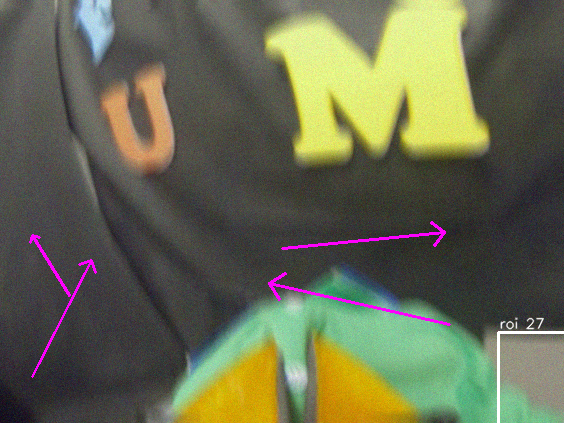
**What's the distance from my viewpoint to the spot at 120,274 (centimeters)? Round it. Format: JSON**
{"value_cm": 105}

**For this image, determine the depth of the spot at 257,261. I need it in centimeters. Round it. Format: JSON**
{"value_cm": 84}

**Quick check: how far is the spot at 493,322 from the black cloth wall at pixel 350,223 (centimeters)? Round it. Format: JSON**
{"value_cm": 47}

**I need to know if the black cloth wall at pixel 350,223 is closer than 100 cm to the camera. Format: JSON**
{"value": true}

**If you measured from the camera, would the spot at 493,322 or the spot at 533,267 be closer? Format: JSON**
{"value": "spot at 533,267"}

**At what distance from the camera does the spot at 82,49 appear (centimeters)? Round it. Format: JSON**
{"value_cm": 77}

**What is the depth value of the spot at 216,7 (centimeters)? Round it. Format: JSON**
{"value_cm": 52}

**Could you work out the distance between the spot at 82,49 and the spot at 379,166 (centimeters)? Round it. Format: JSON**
{"value_cm": 109}

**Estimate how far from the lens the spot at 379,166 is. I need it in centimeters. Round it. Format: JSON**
{"value_cm": 56}

